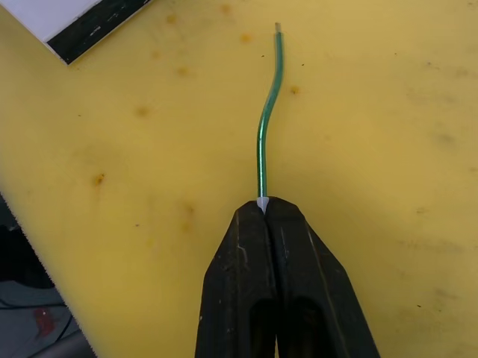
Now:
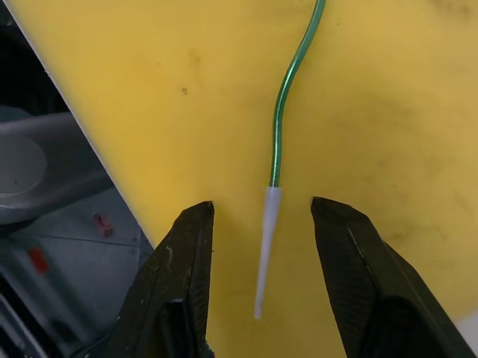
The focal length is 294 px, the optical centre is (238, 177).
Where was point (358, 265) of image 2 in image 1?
on the gripper
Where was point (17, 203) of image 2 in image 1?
out of view
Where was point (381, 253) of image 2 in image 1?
on the gripper
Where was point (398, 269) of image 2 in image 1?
on the gripper
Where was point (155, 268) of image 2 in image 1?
on the gripper
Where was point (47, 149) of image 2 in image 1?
out of view
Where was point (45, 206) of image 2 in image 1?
out of view
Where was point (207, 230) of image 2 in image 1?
on the gripper
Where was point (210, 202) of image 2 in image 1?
on the gripper
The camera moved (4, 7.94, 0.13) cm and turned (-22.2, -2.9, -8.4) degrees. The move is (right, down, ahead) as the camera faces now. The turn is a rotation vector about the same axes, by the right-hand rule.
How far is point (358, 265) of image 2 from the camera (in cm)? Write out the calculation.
In image 1: it moves with the camera, so can't triangulate
Estimated depth ≈ 6.6 cm
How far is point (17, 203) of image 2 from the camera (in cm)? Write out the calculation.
In image 1: out of view, so can't triangulate
Estimated depth ≈ 26.9 cm
